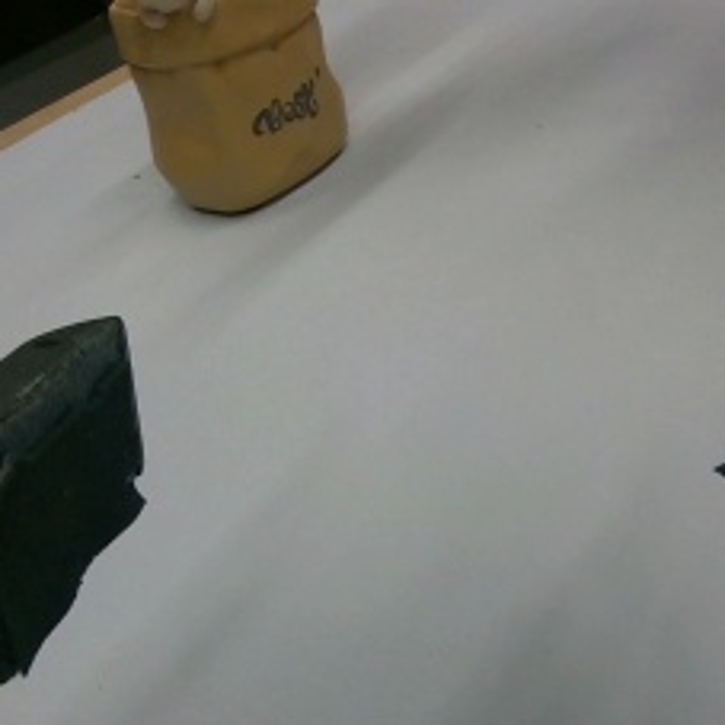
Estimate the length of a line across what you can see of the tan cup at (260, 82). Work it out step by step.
Actual span: about 7.3 cm
Edges: (148, 115), (326, 63)
Span in the image = sqrt((326 - 148)^2 + (115 - 63)^2) = 185 px
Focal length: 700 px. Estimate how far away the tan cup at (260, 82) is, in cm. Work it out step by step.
Depth = focal length * actual span / span in the image = 700 * 7.3 / 185 = 27.6 cm
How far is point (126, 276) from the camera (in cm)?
27.2
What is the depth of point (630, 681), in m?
0.130
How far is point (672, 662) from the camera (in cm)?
13.1
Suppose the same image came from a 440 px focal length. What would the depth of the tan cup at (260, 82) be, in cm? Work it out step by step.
Depth = focal length * actual span / span in the image = 440 * 7.3 / 185 = 17.4 cm
